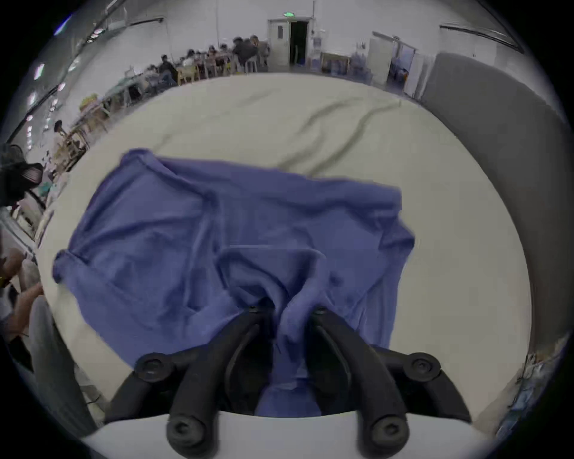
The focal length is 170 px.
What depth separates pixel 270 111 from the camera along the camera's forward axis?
31.6 cm

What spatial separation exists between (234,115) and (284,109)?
0.366ft

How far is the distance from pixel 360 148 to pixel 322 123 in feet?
0.315

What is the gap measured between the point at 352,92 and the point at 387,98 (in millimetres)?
195

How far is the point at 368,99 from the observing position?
0.430 m

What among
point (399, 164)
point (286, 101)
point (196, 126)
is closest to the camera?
point (399, 164)

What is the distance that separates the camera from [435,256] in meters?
0.180

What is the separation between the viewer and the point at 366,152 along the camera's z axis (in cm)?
24.4

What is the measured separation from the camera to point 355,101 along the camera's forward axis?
1.294 feet

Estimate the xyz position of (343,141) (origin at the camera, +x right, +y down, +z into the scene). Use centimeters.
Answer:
(9.5, -15.1, 25.4)

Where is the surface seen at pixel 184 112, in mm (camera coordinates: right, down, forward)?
(-290, -334, 350)

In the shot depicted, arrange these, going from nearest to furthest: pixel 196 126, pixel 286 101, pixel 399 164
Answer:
1. pixel 399 164
2. pixel 196 126
3. pixel 286 101

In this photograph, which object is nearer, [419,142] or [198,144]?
[198,144]

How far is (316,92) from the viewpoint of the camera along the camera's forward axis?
1.373 ft

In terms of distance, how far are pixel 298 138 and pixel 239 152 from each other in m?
0.096

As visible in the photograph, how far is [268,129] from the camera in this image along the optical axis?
0.266m

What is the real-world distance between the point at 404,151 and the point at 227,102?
0.452 metres

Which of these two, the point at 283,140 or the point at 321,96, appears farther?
the point at 321,96

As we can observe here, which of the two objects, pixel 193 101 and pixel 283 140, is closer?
pixel 283 140

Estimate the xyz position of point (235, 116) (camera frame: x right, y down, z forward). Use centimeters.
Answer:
(-11.2, -24.7, 30.6)

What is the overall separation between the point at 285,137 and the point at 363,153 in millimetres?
129

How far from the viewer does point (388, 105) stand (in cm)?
43.8

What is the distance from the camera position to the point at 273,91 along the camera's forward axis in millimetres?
409
